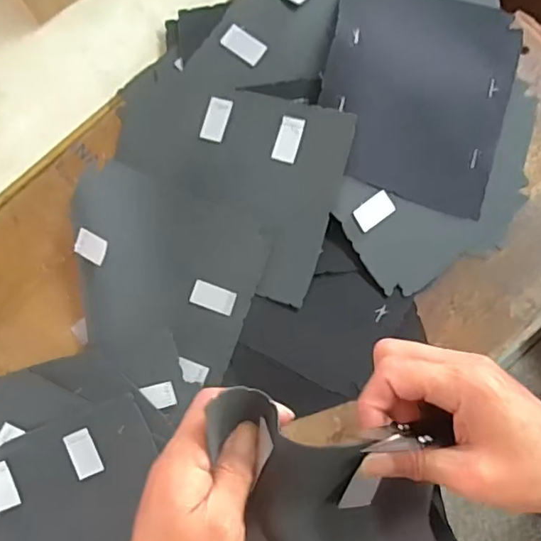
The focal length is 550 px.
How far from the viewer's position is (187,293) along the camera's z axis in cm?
47.4

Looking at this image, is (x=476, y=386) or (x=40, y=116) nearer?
(x=476, y=386)

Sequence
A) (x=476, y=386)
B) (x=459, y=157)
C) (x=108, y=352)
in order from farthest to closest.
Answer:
(x=459, y=157) → (x=108, y=352) → (x=476, y=386)

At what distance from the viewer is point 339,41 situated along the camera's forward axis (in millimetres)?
510

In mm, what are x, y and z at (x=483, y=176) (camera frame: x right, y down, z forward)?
(192, -81, 509)

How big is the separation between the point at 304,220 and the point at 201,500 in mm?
298

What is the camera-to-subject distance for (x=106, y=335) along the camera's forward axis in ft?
1.496

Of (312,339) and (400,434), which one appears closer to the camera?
(400,434)

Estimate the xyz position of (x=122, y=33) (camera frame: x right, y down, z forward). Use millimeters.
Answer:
(-135, -211, 552)

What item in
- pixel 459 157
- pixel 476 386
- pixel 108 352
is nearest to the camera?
pixel 476 386

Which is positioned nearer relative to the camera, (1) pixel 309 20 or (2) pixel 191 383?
(2) pixel 191 383

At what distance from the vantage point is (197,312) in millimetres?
472

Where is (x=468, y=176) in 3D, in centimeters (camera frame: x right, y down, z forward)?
(17.9, -8.1, 50.9)

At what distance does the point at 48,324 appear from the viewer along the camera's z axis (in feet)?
1.553

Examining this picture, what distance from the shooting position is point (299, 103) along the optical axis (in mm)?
501

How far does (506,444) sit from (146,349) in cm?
31.1

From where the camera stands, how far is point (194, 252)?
0.482 metres

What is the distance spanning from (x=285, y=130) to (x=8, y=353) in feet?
0.998

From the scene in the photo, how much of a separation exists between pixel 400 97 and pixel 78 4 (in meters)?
0.307

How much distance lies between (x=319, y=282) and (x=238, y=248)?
0.076m

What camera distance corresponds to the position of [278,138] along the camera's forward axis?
49.9cm

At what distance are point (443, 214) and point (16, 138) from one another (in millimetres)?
391

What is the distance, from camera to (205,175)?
50.1cm
